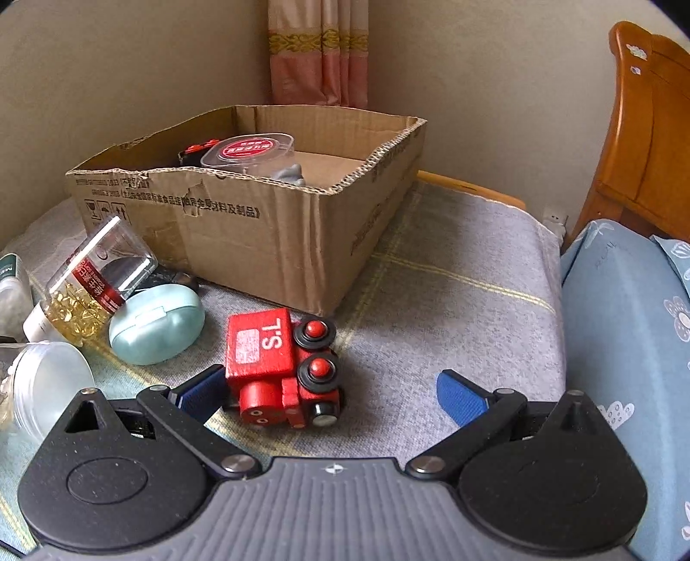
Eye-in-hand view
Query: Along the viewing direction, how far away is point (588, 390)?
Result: 16.9 inches.
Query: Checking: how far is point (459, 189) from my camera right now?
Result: 13.4 inches.
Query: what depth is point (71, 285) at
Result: 5.3 inches.
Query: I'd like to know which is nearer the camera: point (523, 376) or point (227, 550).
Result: Point (227, 550).
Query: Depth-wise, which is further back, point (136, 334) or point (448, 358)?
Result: Point (448, 358).
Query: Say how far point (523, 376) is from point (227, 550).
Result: 6.8 inches.
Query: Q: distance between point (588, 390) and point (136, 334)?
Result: 25.7 inches.
